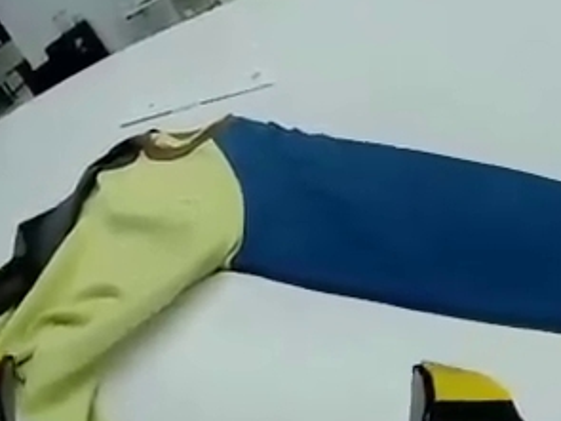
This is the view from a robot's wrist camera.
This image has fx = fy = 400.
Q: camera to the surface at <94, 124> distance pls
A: 0.696 m.
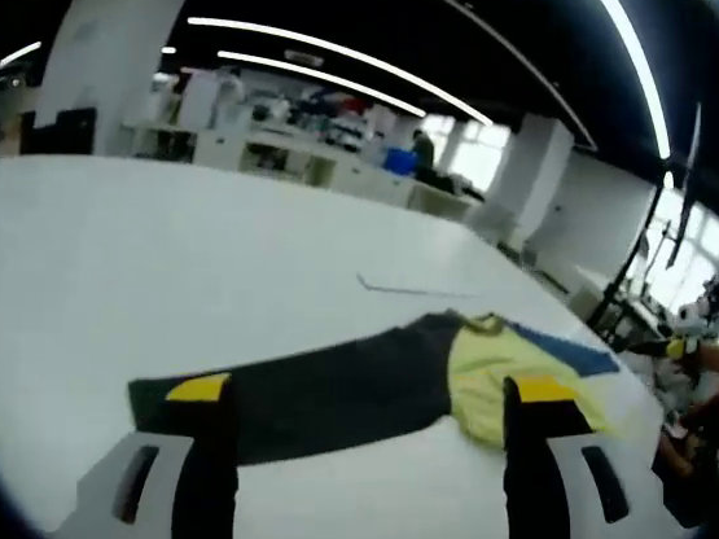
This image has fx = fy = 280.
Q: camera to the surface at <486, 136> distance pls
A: 4.684 m.
